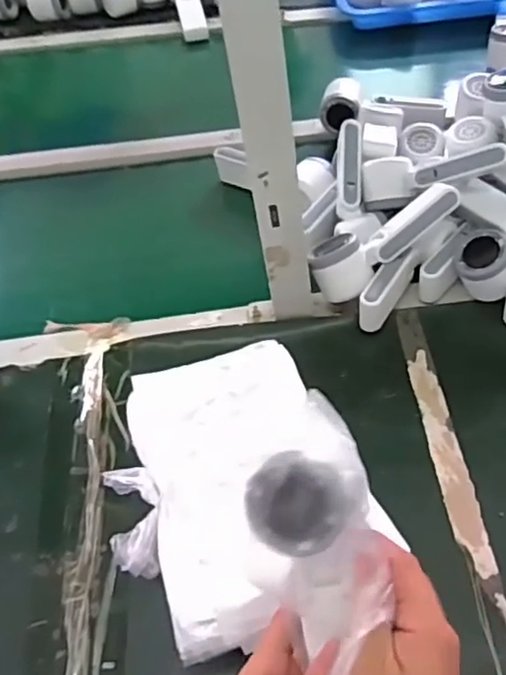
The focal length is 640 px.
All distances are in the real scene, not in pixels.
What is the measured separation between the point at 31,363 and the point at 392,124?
0.517m

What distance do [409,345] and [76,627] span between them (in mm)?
387

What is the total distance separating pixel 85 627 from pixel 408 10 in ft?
3.339

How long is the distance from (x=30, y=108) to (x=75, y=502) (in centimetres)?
167.0

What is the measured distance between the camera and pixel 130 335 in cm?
69.0

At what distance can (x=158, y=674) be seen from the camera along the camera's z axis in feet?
1.538

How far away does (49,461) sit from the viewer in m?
0.612

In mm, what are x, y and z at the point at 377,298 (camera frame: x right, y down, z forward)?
(126, -36, 621)

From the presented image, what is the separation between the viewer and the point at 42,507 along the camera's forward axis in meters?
0.584

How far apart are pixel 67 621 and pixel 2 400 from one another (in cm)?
24.5

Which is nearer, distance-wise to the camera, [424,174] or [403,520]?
[403,520]

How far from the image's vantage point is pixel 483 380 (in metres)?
0.594

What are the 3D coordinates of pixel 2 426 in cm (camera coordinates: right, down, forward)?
(-23.2, 8.9, 65.0)

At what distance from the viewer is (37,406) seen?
2.153 feet

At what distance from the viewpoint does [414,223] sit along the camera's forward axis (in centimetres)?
63.8

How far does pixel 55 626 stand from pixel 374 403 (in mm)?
322

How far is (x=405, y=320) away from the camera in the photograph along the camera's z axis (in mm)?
652

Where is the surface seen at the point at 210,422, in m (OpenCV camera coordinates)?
(-0.032, 0.074, 0.546)

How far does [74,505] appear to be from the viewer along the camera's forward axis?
22.69 inches
